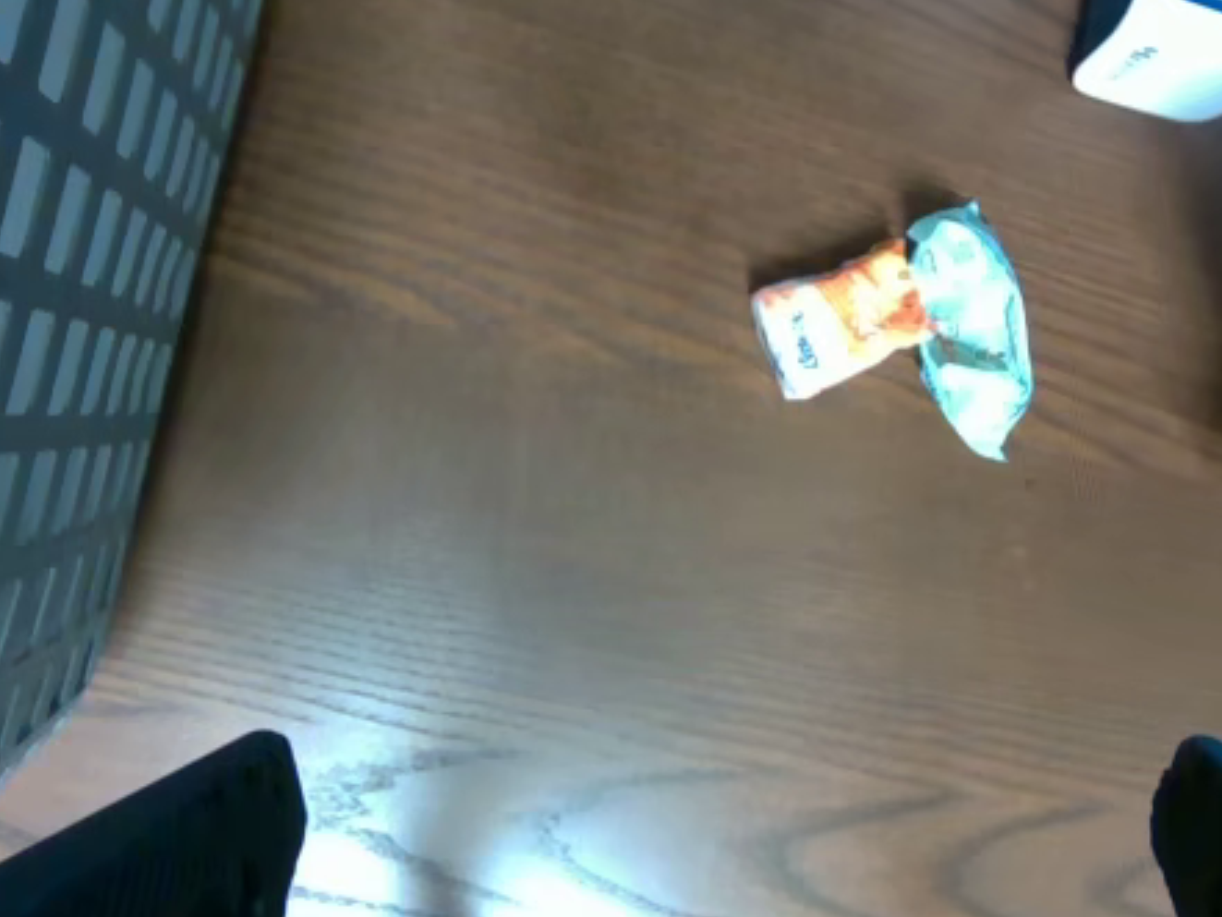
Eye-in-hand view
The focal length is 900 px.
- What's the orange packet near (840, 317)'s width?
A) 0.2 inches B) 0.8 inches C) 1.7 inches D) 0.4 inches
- C
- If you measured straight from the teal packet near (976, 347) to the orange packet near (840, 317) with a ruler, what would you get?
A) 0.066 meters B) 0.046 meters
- A
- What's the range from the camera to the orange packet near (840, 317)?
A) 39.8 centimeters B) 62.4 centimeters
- A
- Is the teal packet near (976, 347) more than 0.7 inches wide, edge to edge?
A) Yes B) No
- A
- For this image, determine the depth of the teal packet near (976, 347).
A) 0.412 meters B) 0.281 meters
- A
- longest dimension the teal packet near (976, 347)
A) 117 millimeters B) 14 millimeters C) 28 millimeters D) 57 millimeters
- A
